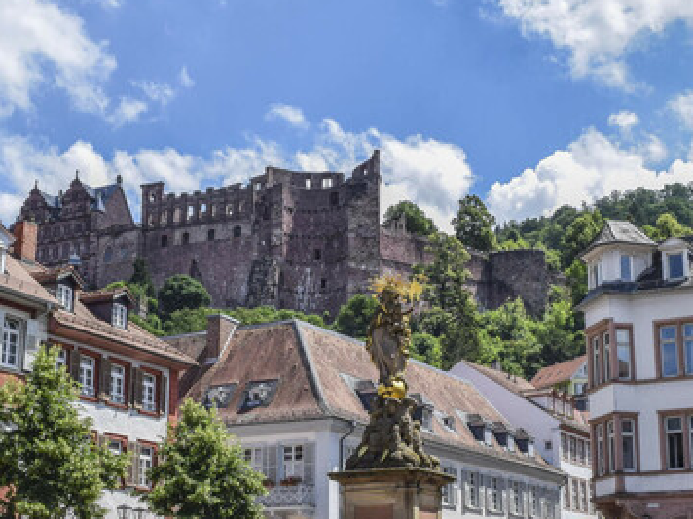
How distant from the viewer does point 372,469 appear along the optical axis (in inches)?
757

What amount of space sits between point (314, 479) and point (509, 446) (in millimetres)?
17268

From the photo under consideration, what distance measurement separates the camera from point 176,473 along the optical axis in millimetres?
37350

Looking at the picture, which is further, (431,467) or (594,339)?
(594,339)

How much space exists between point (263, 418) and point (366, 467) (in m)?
28.4

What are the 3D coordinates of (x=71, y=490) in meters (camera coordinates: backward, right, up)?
(-31.08, -7.40, -6.22)

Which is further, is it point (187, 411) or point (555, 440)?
point (555, 440)

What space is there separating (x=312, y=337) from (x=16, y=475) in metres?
22.7

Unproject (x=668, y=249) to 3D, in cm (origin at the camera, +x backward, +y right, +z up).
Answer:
(-4263, 1164, 33)

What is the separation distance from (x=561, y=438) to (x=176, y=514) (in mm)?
31859

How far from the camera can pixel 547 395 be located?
6747 cm

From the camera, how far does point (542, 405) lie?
6606cm

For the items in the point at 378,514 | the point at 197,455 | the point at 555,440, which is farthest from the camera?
the point at 555,440

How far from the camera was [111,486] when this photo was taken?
33039 mm

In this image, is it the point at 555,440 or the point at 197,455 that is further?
the point at 555,440

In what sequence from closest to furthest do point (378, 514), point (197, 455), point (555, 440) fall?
point (378, 514) → point (197, 455) → point (555, 440)

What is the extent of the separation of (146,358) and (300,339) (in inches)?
359

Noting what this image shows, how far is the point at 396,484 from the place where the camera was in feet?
62.9

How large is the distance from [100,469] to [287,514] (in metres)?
15.0

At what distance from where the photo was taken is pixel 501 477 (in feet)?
187

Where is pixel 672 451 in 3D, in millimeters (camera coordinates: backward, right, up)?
(-40393, 11292, -6677)

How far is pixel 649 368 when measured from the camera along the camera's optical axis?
136 feet

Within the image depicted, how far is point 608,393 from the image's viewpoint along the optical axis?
41.5 m
